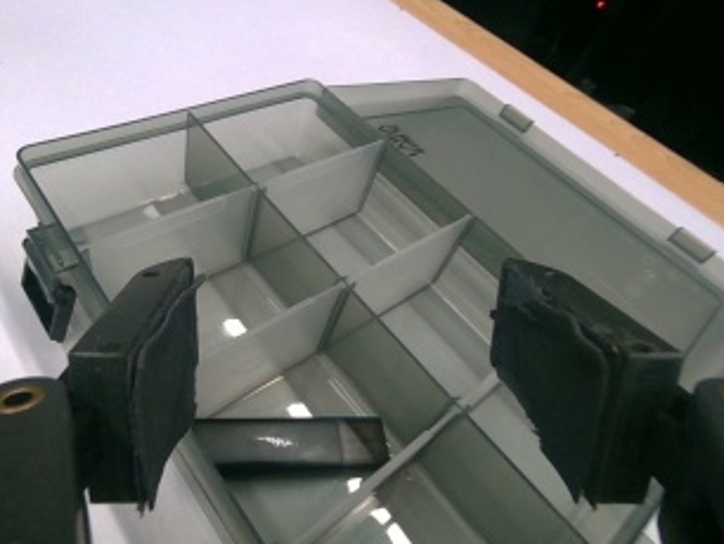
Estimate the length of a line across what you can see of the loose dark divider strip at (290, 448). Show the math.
Real span ~ 1.6 cm
Endpoints: (290, 420), (291, 474)
Span in the image = sqrt((291 - 290)**2 + (474 - 420)**2) = 54 px
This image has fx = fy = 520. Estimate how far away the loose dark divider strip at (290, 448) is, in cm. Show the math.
Distance from the camera = focal length * real span / span in the image = 520 * 1.6 / 54 = 15.4 cm
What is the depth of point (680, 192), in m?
0.34
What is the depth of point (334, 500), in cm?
15.5
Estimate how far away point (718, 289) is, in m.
0.25
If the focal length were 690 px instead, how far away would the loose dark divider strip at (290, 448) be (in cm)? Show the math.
Distance from the camera = focal length * real span / span in the image = 690 * 1.6 / 54 = 20.4 cm
